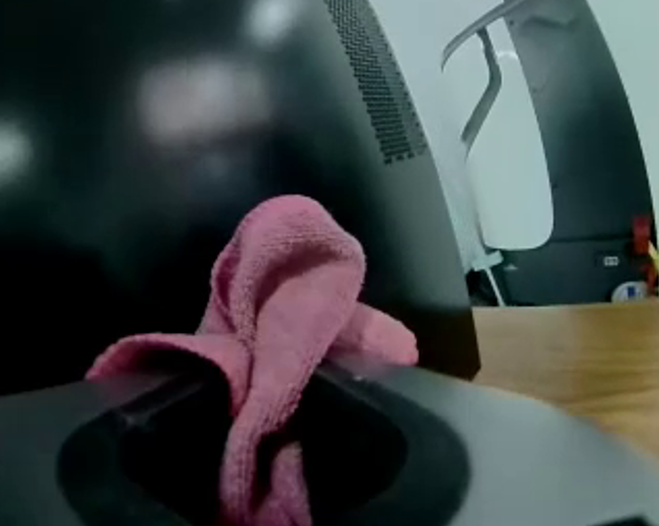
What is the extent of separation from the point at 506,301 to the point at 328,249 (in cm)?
131.2

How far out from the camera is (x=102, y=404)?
6.1cm

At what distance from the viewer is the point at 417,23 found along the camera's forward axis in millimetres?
1465

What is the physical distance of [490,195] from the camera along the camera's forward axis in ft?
3.740

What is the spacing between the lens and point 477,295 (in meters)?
1.318

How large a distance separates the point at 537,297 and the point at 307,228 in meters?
1.258

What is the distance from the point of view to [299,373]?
96 mm

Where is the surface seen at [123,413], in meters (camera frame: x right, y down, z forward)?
(-0.046, 0.038, 0.063)

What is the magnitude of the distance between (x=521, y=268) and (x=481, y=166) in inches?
15.55

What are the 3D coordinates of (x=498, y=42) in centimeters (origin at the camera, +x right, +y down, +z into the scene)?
(60.9, -69.6, 85.9)

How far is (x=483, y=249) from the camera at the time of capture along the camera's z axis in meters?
1.235

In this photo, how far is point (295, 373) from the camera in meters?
0.096

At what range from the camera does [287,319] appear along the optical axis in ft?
0.328

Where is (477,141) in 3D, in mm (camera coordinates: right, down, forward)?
(572, -427, 1099)

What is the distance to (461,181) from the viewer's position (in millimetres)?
1273
